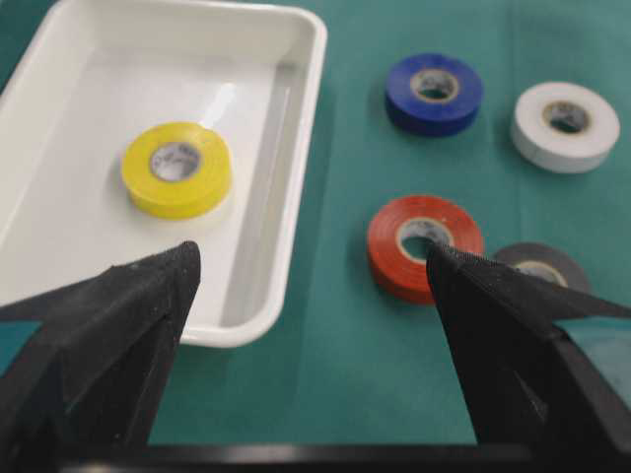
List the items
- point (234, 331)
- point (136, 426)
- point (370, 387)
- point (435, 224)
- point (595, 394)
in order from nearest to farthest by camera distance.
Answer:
point (595, 394), point (136, 426), point (234, 331), point (370, 387), point (435, 224)

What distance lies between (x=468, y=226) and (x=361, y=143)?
11.3cm

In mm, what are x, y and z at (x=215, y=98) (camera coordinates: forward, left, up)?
(504, 73, 107)

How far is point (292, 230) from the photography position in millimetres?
386

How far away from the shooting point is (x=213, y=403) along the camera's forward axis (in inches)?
14.37

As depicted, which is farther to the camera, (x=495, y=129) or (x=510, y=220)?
(x=495, y=129)

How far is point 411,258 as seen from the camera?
398 mm

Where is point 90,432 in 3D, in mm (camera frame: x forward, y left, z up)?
(123, 42, -39)

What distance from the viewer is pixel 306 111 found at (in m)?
0.44

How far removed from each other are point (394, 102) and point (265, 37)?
0.12m

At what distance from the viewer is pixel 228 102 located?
1.643 feet

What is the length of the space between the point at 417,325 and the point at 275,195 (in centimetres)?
12.9

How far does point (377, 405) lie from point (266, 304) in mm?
88

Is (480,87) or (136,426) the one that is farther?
(480,87)

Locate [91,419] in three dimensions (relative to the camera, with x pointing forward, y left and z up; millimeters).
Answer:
(124, 43, -37)

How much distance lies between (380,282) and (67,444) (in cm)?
32.4

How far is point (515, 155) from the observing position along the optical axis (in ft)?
1.55

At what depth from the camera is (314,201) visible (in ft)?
1.47

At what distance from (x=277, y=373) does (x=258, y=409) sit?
0.02 m

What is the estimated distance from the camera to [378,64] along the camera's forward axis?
0.53m

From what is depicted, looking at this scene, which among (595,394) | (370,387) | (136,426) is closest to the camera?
(595,394)

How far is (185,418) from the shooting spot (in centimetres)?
36.0

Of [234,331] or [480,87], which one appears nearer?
[234,331]
